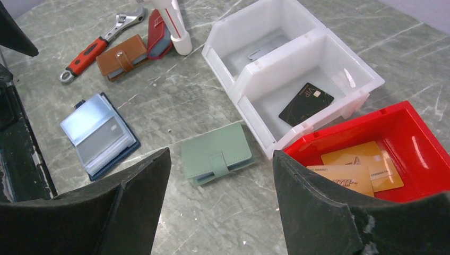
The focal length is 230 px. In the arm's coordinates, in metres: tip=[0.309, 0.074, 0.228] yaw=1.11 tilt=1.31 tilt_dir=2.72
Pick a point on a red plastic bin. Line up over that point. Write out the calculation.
Red plastic bin: pixel (394, 127)
Spot straight below the gripper: (250, 200)
Error right in the picture: about 0.206 m
Error up in the picture: about 0.085 m
Picture right, in the arm's axes = (cos(yaw), sin(yaw)) = (cos(1.11), sin(1.11)) = (0.445, 0.896)
Picture up, in the arm's axes = (-sin(yaw), cos(yaw)) = (-0.896, 0.445)
Move = error right * picture right + error up * picture up = 0.206 * (0.445, 0.896) + 0.085 * (-0.896, 0.445) = (0.016, 0.222) m
Target = tip + move = (0.309, 0.074) + (0.016, 0.222) = (0.325, 0.296) m
Distance to move = sqrt(0.016^2 + 0.222^2) = 0.223 m
Lined up already (within 0.02 m)? 0.223 >= 0.02, so no
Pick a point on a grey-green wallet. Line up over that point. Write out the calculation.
Grey-green wallet: pixel (216, 153)
Spot straight below the gripper: (250, 200)
Error right in the picture: about -0.046 m
Error up in the picture: about 0.064 m
Picture right, in the arm's axes = (cos(yaw), sin(yaw)) = (cos(1.11), sin(1.11)) = (0.445, 0.896)
Picture up, in the arm's axes = (-sin(yaw), cos(yaw)) = (-0.896, 0.445)
Move = error right * picture right + error up * picture up = -0.046 * (0.445, 0.896) + 0.064 * (-0.896, 0.445) = (-0.078, -0.013) m
Target = tip + move = (0.309, 0.074) + (-0.078, -0.013) = (0.231, 0.061) m
Distance to move = sqrt((-0.078)^2 + (-0.013)^2) = 0.079 m
Lined up already (within 0.02 m)? 0.079 >= 0.02, so no
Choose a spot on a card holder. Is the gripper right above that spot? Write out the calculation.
Card holder: pixel (126, 57)
Spot straight below the gripper: (250, 200)
Error right in the picture: about -0.242 m
Error up in the picture: about 0.283 m
Picture right, in the arm's axes = (cos(yaw), sin(yaw)) = (cos(1.11), sin(1.11)) = (0.445, 0.896)
Picture up, in the arm's axes = (-sin(yaw), cos(yaw)) = (-0.896, 0.445)
Move = error right * picture right + error up * picture up = -0.242 * (0.445, 0.896) + 0.283 * (-0.896, 0.445) = (-0.361, -0.091) m
Target = tip + move = (0.309, 0.074) + (-0.361, -0.091) = (-0.052, -0.017) m
Distance to move = sqrt((-0.361)^2 + (-0.091)^2) = 0.372 m
Lined up (within 0.02 m)? 0.372 >= 0.02, so no
